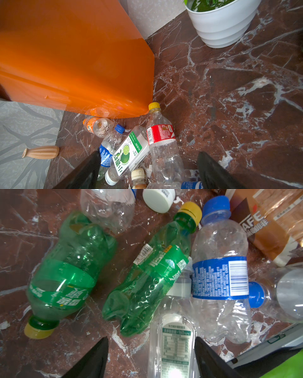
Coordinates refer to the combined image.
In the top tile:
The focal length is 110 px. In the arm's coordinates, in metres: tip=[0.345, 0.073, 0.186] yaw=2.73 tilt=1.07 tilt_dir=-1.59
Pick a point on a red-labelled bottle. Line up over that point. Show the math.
Red-labelled bottle: at (160, 135)
Going straight down, the gripper lands at: (194, 154)
Error right in the picture ≈ -0.047 m
Error up in the picture ≈ 0.032 m
Picture right, in the arm's axes = (cos(yaw), sin(yaw)) = (cos(2.73), sin(2.73)) = (-0.916, 0.400)
Picture up, in the arm's axes = (-sin(yaw), cos(yaw)) = (-0.400, -0.916)
Move = error right × picture right + error up × picture up = -0.047 × (-0.916, 0.400) + 0.032 × (-0.400, -0.916) = (0.030, -0.048) m
New position = tip + move = (0.345, 0.073) + (0.030, -0.048) = (0.375, 0.025) m
Distance to move = √(0.030² + (-0.048)²) = 0.057 m
Lined up already (within 0.02 m)? 0.057 ≥ 0.02, so no
